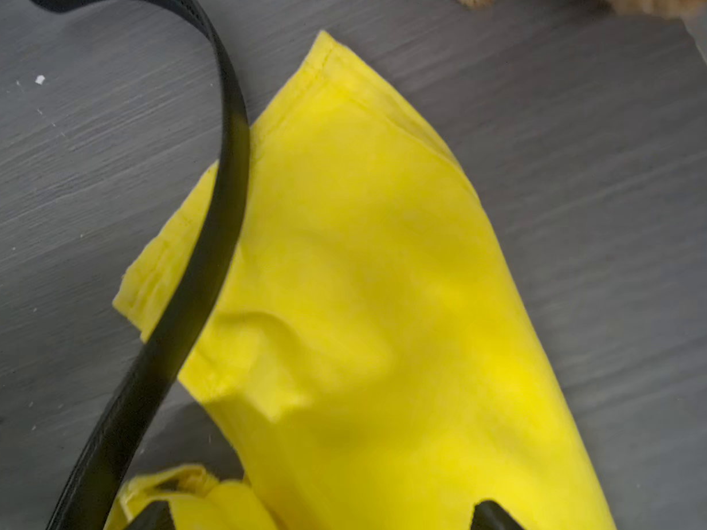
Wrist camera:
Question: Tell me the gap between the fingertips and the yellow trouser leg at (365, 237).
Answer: 14.7 centimetres

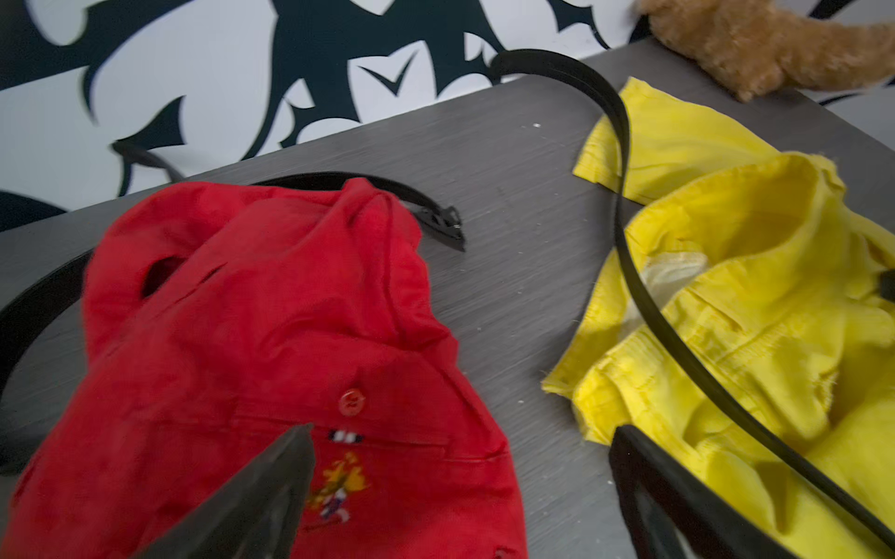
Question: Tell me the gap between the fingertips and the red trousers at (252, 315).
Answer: 13.5 centimetres

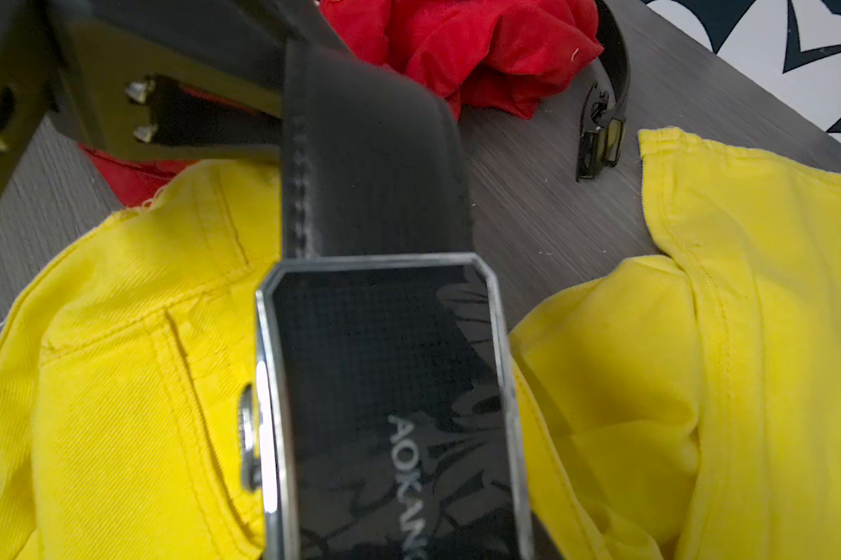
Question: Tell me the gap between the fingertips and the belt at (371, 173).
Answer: 6.8 centimetres

